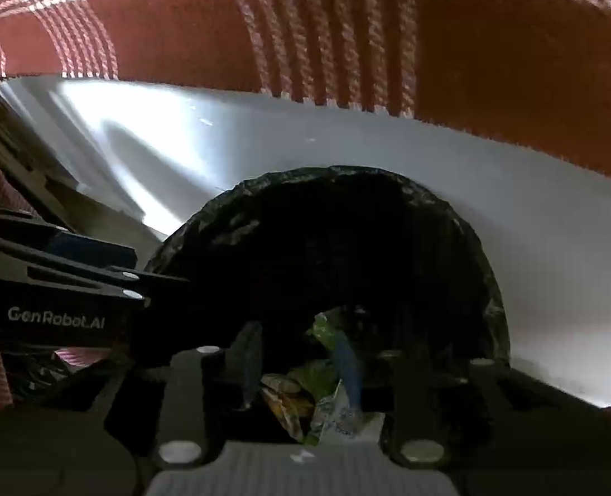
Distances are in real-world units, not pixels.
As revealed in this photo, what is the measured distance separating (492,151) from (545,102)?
0.342 ft

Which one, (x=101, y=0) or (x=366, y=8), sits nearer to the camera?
(x=366, y=8)

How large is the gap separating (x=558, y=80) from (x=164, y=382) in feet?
0.500

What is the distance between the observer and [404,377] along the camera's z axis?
0.082 meters

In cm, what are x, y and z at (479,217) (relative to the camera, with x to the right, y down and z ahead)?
(12.7, -2.1, 28.6)

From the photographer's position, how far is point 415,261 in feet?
1.069

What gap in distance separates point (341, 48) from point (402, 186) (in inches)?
5.88

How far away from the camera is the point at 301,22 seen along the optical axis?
16.4cm

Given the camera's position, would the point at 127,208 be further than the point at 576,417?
Yes

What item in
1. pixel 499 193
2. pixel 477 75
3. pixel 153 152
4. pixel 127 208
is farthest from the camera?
pixel 127 208

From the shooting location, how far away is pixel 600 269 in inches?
9.80

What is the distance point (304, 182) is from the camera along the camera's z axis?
1.089ft

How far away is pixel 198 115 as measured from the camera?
36.9 centimetres

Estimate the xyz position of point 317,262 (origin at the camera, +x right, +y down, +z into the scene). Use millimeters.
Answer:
(11, 13, 389)

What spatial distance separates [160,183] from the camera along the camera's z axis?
582mm

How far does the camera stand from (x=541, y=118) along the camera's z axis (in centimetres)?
13.7

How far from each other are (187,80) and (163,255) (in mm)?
151

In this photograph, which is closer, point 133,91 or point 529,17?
point 529,17

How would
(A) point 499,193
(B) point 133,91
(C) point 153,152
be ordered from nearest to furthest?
(A) point 499,193 < (B) point 133,91 < (C) point 153,152

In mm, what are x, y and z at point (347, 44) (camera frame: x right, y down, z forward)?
(18, -86, 162)

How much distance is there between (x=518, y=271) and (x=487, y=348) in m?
0.106

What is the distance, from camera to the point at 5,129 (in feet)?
2.346

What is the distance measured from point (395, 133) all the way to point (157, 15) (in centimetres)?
16.8
